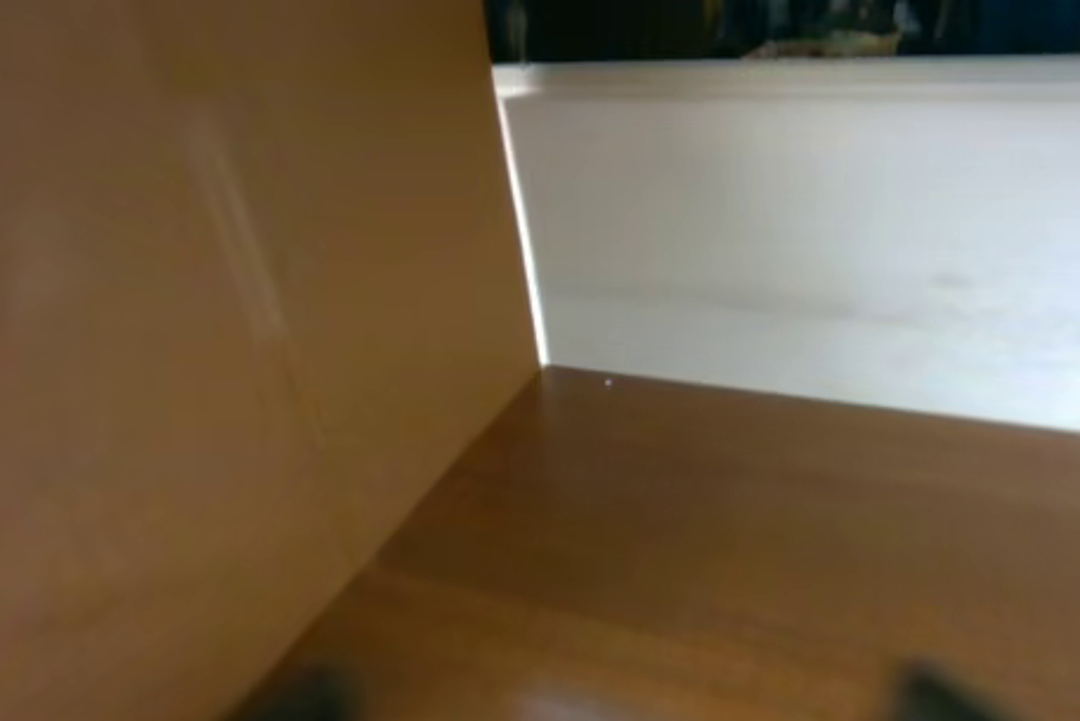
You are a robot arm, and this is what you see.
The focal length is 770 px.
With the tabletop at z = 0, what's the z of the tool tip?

approx. 0.440 metres

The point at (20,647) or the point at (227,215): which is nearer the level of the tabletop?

the point at (20,647)

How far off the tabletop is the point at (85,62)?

approx. 0.471 metres

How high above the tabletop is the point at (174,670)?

approx. 0.072 metres

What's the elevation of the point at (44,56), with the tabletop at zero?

approx. 0.478 metres

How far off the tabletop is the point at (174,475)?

approx. 0.204 metres

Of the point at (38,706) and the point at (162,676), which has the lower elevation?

the point at (162,676)

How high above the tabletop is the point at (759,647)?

approx. 0.000 metres

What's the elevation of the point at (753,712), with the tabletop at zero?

approx. 0.000 metres

